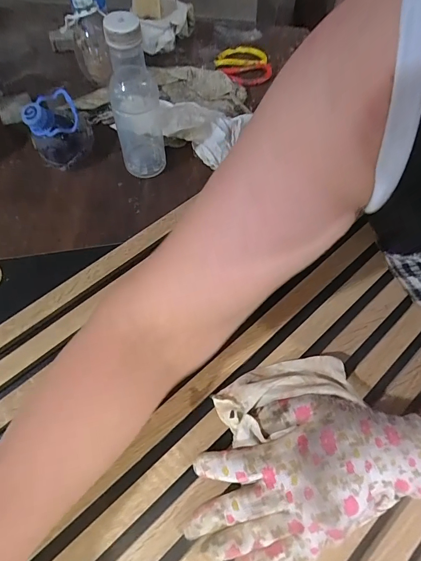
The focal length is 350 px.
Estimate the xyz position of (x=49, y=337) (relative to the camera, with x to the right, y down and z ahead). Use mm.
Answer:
(-149, 53, 322)

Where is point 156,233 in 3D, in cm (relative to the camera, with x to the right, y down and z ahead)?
(-5.8, -5.1, 37.7)

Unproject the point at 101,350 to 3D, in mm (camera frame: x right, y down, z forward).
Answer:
(-72, 46, 229)

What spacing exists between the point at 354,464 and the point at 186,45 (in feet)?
2.354

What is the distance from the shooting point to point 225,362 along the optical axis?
12.60 inches

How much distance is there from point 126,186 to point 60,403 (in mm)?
392

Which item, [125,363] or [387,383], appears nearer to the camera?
[125,363]

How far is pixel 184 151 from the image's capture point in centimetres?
56.8

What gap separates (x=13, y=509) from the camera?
198mm

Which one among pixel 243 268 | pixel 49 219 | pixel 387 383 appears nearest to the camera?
pixel 243 268

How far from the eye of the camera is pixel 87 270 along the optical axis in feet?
1.162

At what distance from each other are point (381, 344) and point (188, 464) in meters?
0.207

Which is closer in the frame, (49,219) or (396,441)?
(396,441)

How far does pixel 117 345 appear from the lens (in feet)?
0.754

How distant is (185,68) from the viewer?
2.047 feet

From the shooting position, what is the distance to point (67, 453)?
8.44 inches

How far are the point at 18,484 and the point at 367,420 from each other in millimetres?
234

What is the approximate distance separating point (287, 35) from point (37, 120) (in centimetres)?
50.2

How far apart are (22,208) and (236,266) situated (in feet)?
1.446

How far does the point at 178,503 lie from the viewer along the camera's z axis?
0.890ft

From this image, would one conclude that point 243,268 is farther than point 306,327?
No

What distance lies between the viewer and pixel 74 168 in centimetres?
53.8

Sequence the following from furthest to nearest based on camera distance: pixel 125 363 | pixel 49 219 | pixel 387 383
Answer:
pixel 49 219
pixel 387 383
pixel 125 363
